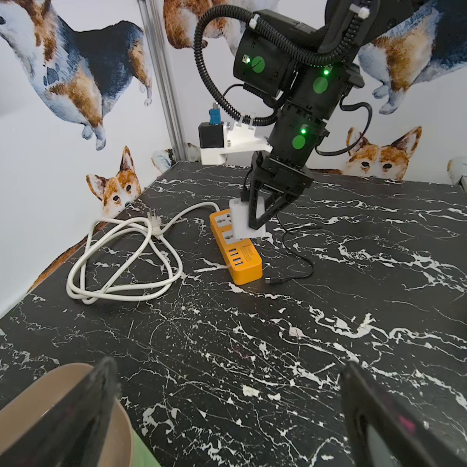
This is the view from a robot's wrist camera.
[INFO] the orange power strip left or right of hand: right
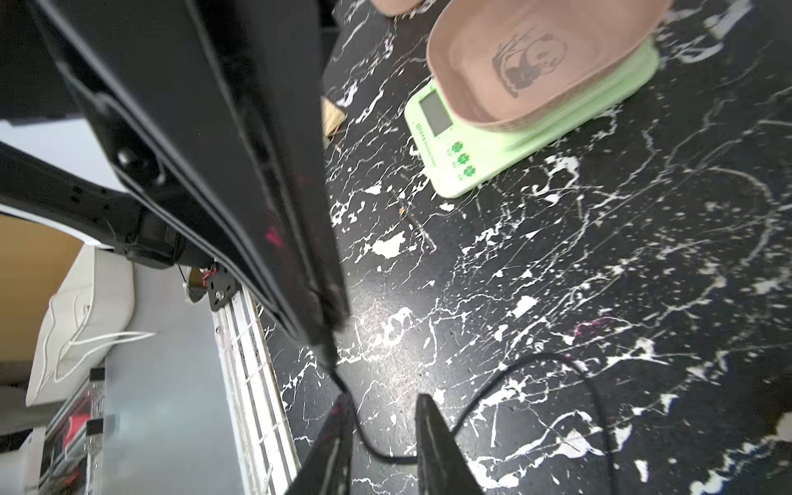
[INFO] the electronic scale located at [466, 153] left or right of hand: right
